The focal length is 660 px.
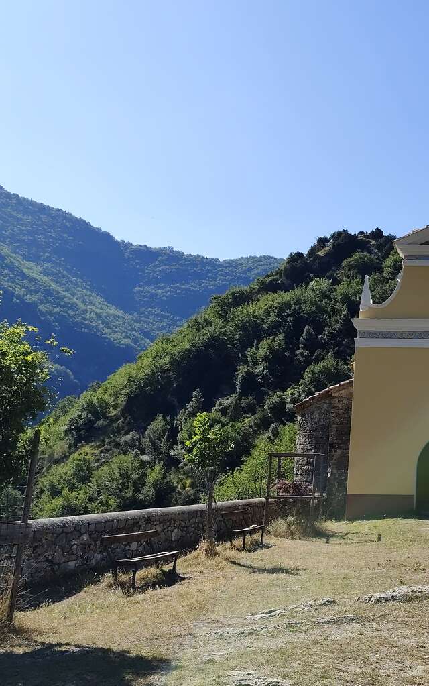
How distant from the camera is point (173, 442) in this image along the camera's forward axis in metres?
50.1

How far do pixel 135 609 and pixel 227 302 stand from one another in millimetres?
62118

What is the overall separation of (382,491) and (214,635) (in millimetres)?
9901

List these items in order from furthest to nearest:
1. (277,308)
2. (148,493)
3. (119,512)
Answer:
(277,308) > (148,493) > (119,512)

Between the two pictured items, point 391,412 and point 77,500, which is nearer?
point 391,412

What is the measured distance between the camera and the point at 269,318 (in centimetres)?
5941

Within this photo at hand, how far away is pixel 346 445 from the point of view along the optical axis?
58.2 feet

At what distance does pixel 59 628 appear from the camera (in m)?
6.93

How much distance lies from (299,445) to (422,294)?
6138 mm

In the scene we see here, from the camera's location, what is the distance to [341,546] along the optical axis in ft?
37.2

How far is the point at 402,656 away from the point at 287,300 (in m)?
55.5

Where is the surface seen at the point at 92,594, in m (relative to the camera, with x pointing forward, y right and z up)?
(8.58, -1.58, -3.27)

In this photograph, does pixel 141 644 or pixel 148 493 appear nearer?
pixel 141 644

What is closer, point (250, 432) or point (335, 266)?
point (250, 432)

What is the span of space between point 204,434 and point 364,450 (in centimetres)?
539

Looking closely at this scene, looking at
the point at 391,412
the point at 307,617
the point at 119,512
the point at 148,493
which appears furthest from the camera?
the point at 148,493

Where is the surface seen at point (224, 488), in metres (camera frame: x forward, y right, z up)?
(33.91, 0.50, -7.48)

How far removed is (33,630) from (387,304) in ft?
37.7

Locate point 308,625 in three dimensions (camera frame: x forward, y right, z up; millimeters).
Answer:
(6199, 880, -2655)

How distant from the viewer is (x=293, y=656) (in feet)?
17.4

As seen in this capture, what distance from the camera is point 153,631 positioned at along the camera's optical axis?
21.5 ft

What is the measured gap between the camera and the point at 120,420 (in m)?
55.9

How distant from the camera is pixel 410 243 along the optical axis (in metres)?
15.7
